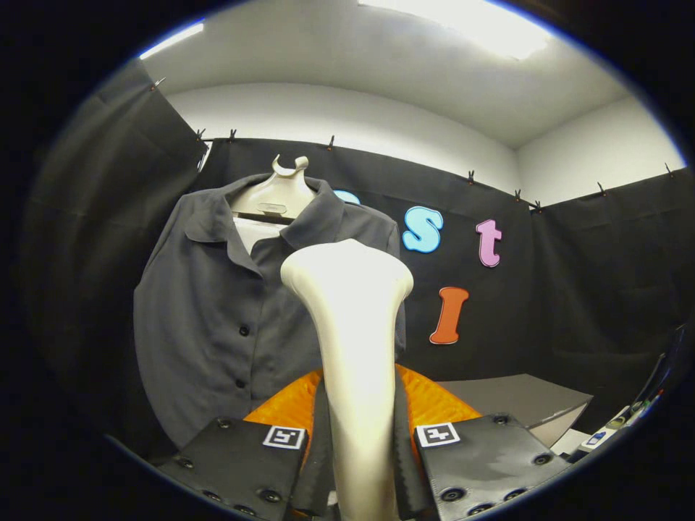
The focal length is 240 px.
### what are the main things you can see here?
shirt on a hanger, white handheld object, gripper, colorful letters, dark curtains

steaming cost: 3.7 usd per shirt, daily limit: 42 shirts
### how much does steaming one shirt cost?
3.7 usd

### Tell me the distance between the camera and the spot at (434, 352).
Around 96.5 cm

### which one is more distant the spot at (245, 211) or the spot at (469, 327)
The spot at (469, 327)

### The spot at (265, 181) and the spot at (542, 335): which is further from the camera?
The spot at (542, 335)

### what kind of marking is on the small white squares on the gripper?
black blocky tag patterns

### How far back from the lens is the garment steamer located at (351, 318)?
Around 11.7 cm

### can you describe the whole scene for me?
a gripper is holding a smooth white object in front of a dark grey button-up shirt on a pale hanger. black fabric hangs around the space, with colorful cutout letters on the back. the upper walls and ceiling are white, with bright lights overhead.

